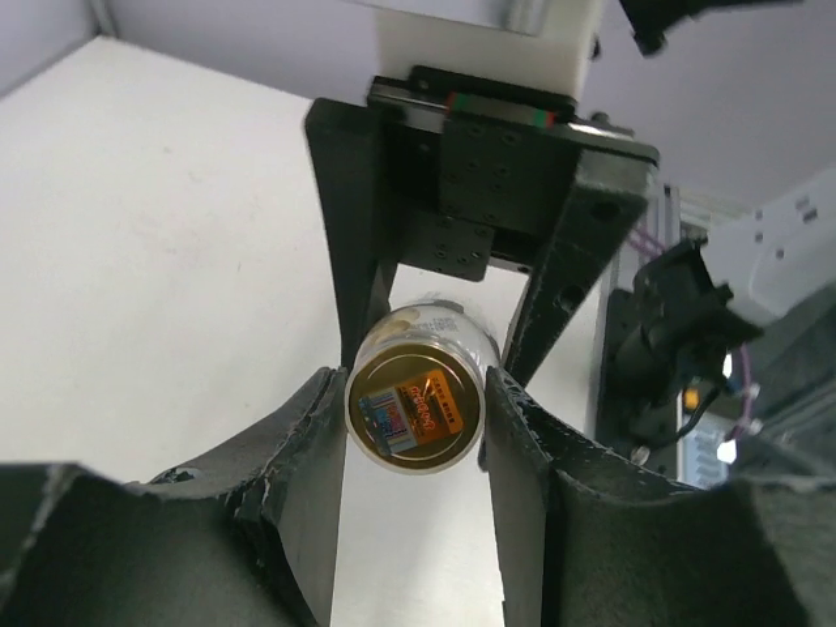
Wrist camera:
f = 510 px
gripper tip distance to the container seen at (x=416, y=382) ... 1.1 cm
